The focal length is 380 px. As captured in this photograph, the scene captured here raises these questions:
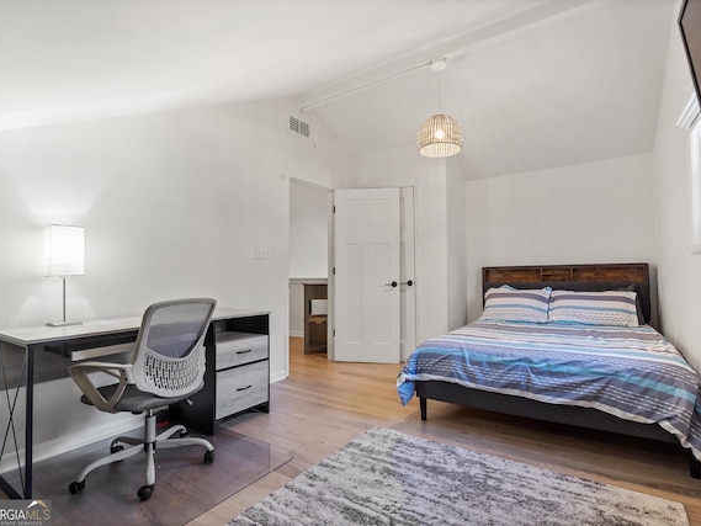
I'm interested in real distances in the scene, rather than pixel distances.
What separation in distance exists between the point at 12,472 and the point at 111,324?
2.72 ft

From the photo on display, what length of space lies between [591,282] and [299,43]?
3.54 m

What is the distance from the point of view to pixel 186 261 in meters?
2.91

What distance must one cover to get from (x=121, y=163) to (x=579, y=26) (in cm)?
335

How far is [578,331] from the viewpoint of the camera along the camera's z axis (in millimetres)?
3006

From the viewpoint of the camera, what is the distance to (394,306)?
4.29 metres

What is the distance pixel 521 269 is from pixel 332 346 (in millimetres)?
2377

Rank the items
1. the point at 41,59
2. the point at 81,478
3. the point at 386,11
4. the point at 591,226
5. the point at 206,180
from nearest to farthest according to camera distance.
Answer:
the point at 41,59 < the point at 81,478 < the point at 386,11 < the point at 206,180 < the point at 591,226

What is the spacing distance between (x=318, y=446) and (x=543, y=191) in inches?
146

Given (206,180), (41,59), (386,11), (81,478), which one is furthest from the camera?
(206,180)

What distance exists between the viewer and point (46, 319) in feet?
7.33

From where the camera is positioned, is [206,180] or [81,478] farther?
[206,180]

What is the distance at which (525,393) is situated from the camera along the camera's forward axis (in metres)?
2.18

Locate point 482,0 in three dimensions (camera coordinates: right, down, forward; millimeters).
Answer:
(841, -1668, 2404)

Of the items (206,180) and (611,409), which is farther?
(206,180)

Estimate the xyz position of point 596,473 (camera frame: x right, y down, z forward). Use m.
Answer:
(1.23, 1.05, 1.86)

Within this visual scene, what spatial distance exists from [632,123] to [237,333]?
3.96 metres

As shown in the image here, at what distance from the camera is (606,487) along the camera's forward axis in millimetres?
1728

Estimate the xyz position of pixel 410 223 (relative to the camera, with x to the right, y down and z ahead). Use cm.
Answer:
(70, -46, 439)

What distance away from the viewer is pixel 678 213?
8.48 feet

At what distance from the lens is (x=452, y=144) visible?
9.87 ft

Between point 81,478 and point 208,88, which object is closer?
point 81,478

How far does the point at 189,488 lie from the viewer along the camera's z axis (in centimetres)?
184
